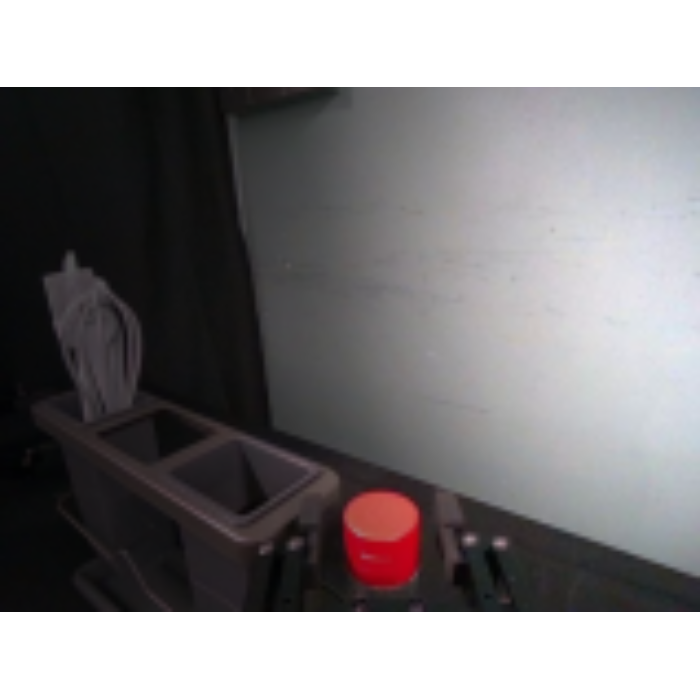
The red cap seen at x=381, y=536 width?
Approximately 0.029 m.

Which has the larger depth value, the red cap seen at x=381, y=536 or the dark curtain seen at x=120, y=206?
The dark curtain.

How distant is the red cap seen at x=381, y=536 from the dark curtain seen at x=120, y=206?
Estimated: 0.847 m.

